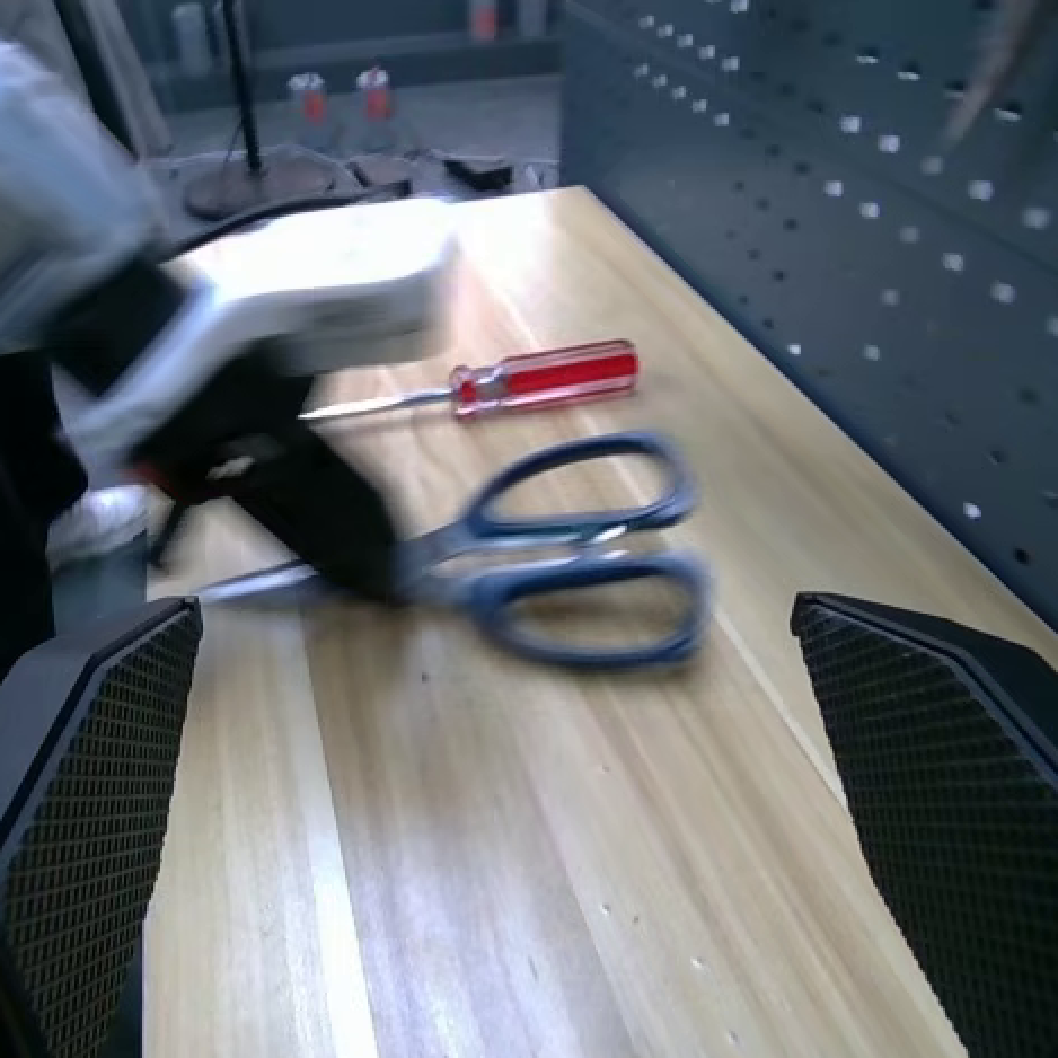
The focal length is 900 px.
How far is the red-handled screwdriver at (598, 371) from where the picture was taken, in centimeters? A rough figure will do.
About 40 centimeters.

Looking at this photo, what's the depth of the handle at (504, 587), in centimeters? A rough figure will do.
About 31 centimeters.

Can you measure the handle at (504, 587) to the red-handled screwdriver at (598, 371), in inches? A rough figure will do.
About 6 inches.

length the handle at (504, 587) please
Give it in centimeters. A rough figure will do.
About 8 centimeters.

